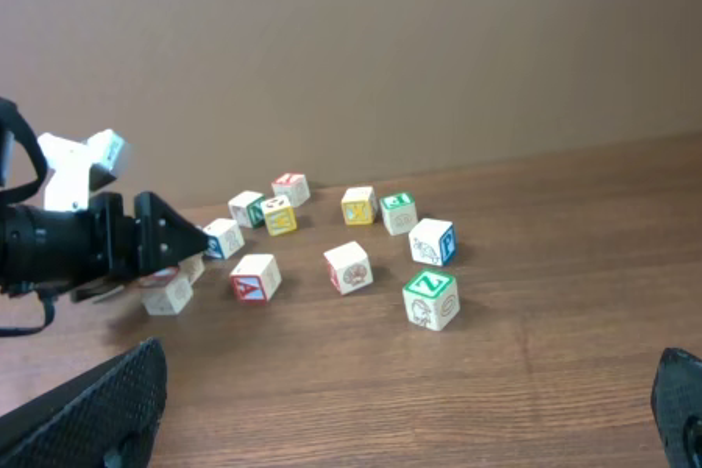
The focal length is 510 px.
When the baseball cube at (431, 289) and the whitish cube at (256, 278) are slid together sideways, which edge of the whitish cube at (256, 278) makes contact, left or right? right
For someone standing across from the camera and looking straight back at it, is the whitish cube at (256, 278) to the right or left of the baseball cube at (431, 289)? right
